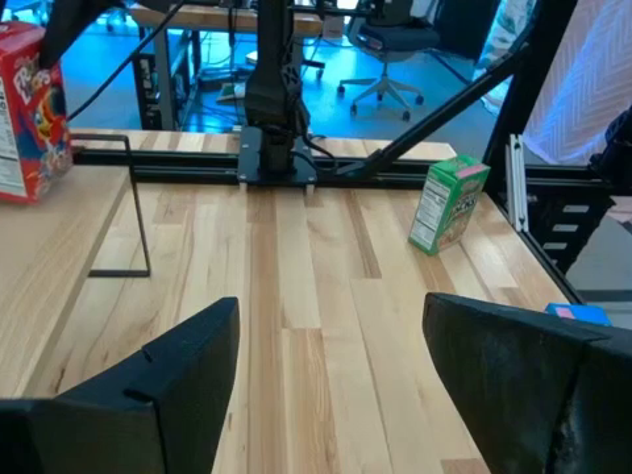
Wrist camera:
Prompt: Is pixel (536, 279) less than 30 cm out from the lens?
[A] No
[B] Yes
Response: A

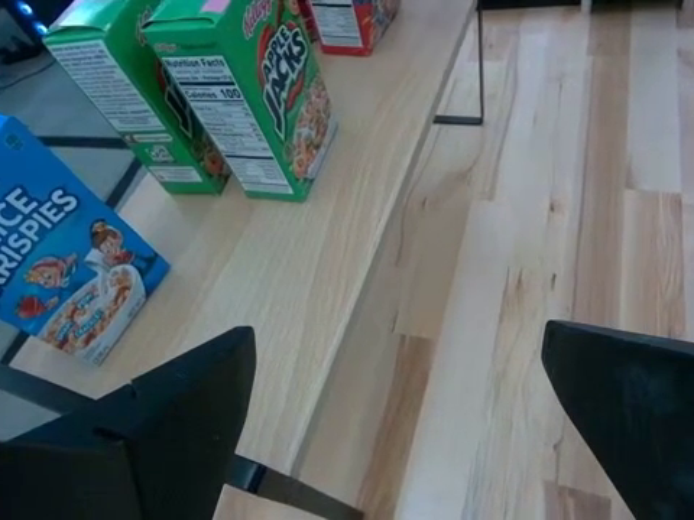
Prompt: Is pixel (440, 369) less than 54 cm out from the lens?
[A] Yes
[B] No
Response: A

